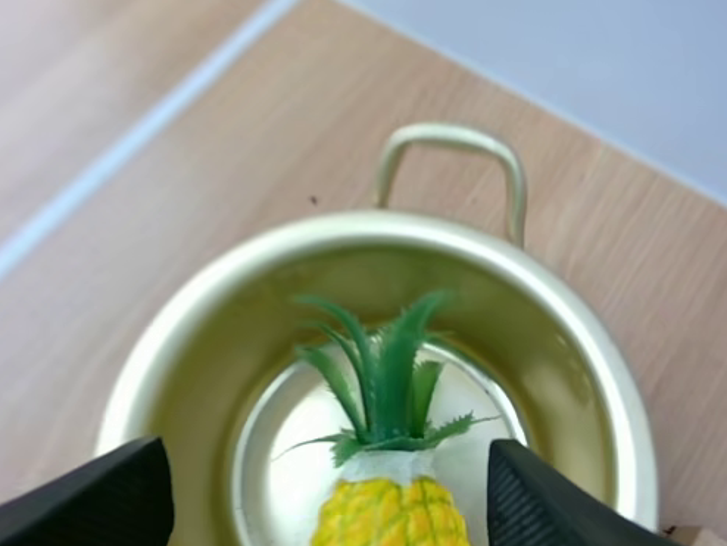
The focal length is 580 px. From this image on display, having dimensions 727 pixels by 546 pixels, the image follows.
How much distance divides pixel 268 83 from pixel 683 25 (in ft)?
0.673

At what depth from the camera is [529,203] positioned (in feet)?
0.917

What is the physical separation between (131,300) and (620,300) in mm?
226

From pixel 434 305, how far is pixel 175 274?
0.433 ft

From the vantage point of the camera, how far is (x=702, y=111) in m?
0.242

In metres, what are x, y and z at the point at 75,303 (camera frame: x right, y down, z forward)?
(-0.136, 0.015, 0.276)

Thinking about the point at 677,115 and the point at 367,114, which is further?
the point at 367,114

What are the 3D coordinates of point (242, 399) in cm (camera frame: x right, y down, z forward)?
(-4.8, 5.1, 22.8)

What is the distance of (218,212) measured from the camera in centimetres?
29.1

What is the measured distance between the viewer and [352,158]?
0.982 feet

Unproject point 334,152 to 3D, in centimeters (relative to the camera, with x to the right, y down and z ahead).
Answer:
(-1.5, -6.2, 30.1)

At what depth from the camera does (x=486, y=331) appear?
0.221 metres

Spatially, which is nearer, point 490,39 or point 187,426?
point 187,426

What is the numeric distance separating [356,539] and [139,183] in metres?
0.216

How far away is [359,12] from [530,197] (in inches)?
6.09

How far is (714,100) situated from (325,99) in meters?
0.187

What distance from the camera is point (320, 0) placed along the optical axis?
0.348 metres

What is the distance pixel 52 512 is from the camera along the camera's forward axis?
78 mm

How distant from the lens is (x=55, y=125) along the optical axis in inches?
12.77

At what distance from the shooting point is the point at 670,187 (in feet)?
0.907

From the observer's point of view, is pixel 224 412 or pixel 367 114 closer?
pixel 224 412

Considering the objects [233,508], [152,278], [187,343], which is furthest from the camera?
[152,278]

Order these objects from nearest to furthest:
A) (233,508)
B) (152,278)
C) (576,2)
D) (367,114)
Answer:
1. (233,508)
2. (576,2)
3. (152,278)
4. (367,114)
